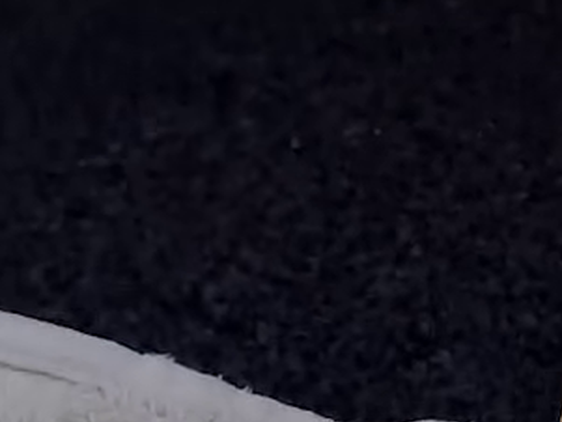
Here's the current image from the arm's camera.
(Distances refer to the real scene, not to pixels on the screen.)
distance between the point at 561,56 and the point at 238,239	2.4 inches
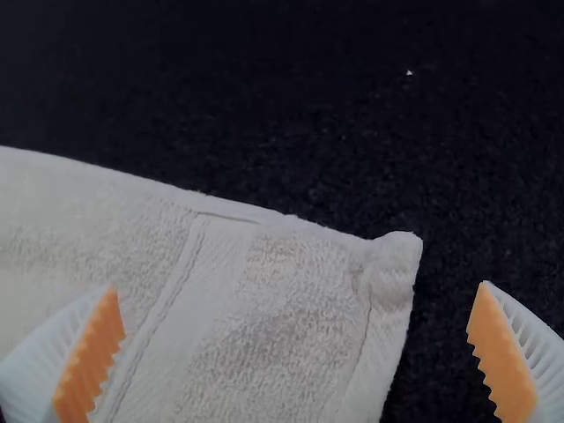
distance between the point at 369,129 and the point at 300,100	1.4 inches
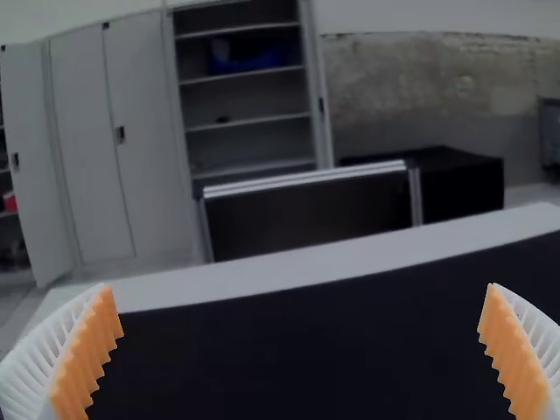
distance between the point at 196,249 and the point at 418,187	89.1 inches
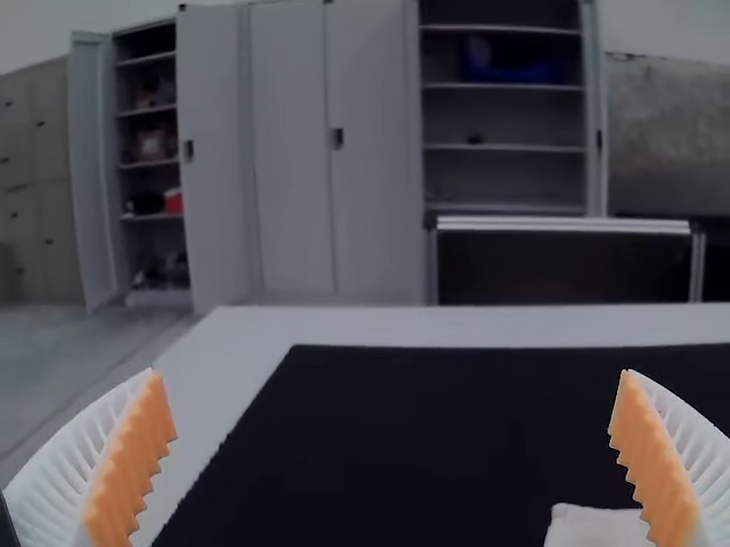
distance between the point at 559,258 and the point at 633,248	8.6 inches
